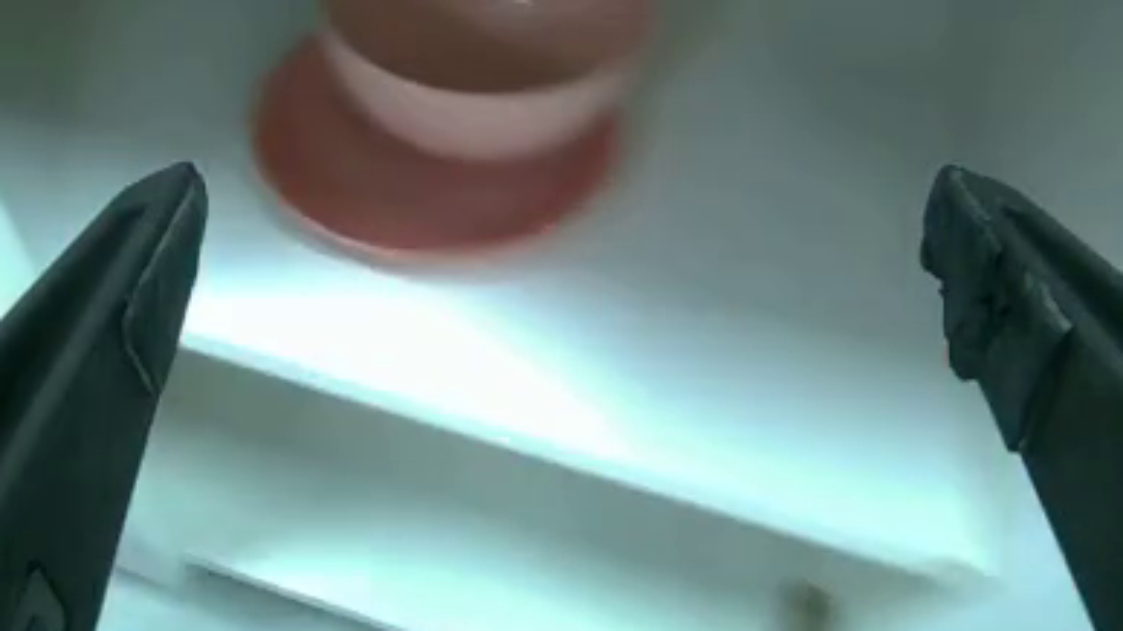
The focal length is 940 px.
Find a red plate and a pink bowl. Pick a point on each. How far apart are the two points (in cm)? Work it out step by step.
Red plate: at (403, 204), depth ~ 38.3 cm
Pink bowl: at (487, 4), depth ~ 42.9 cm
Offset across the image ~ 9.8 cm
Depth offset = 42.9 - 38.3 = 4.6 cm
Distance = sqrt(offset across the image**2 + depth offset**2) = sqrt(9.8**2 + 4.6**2) = 10.8 cm
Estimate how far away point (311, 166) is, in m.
0.391
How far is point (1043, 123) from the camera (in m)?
0.344
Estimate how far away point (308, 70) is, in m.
0.429
